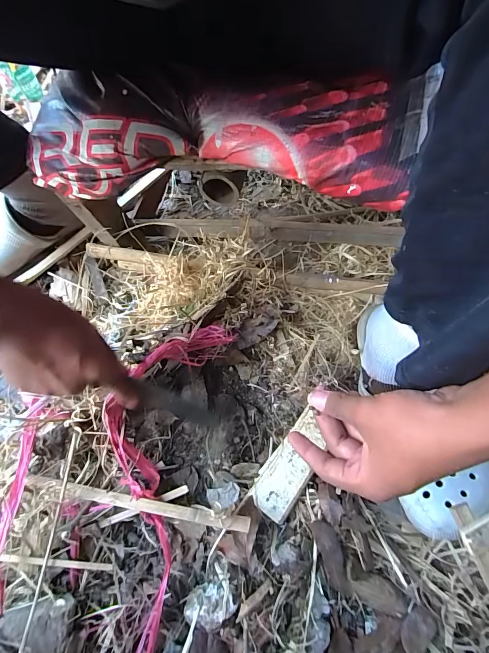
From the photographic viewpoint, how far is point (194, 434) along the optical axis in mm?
439

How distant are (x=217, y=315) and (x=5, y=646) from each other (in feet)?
1.298

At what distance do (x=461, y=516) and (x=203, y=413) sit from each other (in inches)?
11.38

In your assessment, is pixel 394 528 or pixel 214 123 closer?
pixel 214 123

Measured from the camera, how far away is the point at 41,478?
40.8 cm

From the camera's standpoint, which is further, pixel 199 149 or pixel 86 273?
pixel 86 273

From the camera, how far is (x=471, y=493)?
353mm

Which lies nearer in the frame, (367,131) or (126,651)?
(367,131)

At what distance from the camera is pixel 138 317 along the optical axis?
1.648 ft

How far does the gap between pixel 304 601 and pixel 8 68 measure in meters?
1.023

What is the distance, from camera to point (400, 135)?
0.918 feet

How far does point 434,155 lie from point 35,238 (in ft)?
1.756

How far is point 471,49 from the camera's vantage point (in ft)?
0.450

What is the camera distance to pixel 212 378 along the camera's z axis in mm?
477

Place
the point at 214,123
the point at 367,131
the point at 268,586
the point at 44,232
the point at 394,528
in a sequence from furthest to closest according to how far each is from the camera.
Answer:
the point at 44,232 > the point at 394,528 > the point at 268,586 > the point at 214,123 > the point at 367,131

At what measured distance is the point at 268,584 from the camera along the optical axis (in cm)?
35.3

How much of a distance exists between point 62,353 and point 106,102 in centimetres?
25.4

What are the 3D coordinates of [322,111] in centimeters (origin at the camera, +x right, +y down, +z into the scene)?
(6.6, -18.1, 29.2)

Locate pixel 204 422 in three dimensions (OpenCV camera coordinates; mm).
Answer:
(-51, 123, 446)

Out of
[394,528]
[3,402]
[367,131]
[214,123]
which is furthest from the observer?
[3,402]

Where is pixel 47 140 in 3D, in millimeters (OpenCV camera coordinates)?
(-214, -202, 375)

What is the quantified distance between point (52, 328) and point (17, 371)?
4.6cm

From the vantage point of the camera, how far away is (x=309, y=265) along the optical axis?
21.10 inches
